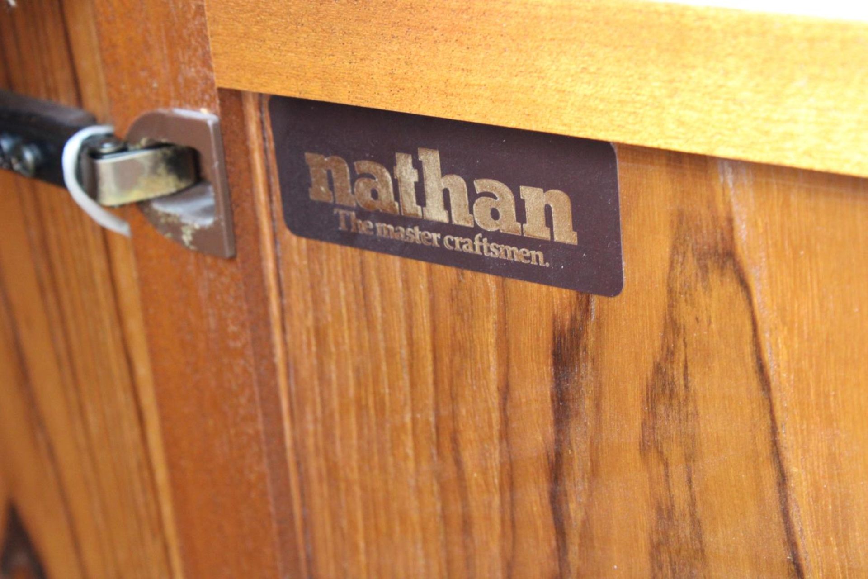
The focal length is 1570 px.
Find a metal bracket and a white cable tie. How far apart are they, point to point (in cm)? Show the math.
Metal bracket: at (203, 197), depth ≈ 36.0 cm
White cable tie: at (77, 187), depth ≈ 36.5 cm
Offset across the image ≈ 3.0 cm
Depth offset = 36.5 − 36.0 = 0.5 cm
Total distance = √(offset across the image² + depth offset²) = √(3.0² + 0.5²) = 3.0 cm
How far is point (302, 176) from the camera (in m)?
0.336
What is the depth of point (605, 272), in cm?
30.4
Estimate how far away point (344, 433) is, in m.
0.356
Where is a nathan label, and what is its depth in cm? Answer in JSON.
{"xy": [450, 192], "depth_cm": 31.6}
